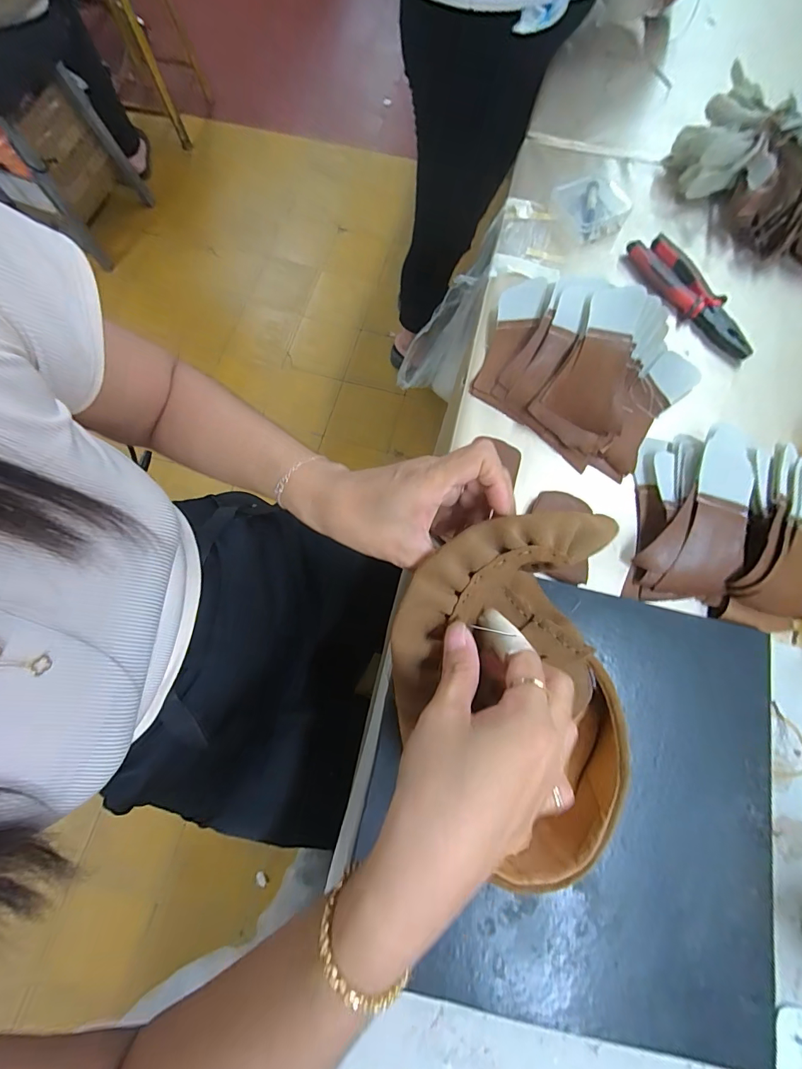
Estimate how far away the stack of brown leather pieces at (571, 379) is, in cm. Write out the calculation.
Edges: (500, 294), (662, 413)
True span ≈ 20.6 cm
Span in the image = √((662 - 500)² + (413 - 294)²) = 201 px
Focal length ≈ 420 px
Distance = focal length · true span / span in the image = 420 · 20.6 / 201 = 43.0 cm
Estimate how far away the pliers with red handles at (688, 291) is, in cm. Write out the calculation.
Edges: (634, 240), (750, 357)
True span ≈ 18.8 cm
Span in the image = √((750 - 634)² + (357 - 240)²) = 165 px
Distance = focal length · true span / span in the image = 420 · 18.8 / 165 = 47.9 cm
